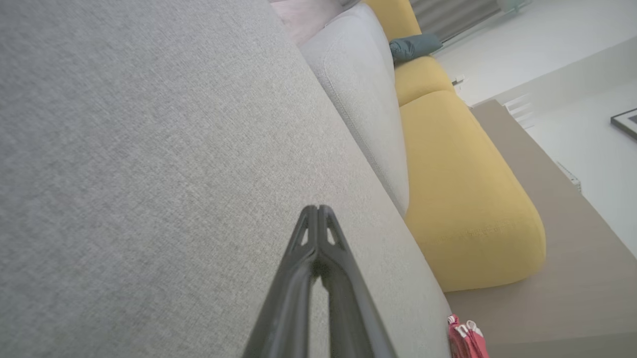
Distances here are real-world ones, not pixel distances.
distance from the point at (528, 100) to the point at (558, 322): 156.1 cm
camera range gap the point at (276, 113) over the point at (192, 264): 10.9 cm
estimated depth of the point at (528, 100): 166.7 cm
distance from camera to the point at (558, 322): 66.0 cm
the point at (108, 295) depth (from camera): 10.3 cm
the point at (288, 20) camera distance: 145.5 cm
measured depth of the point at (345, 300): 6.3 cm
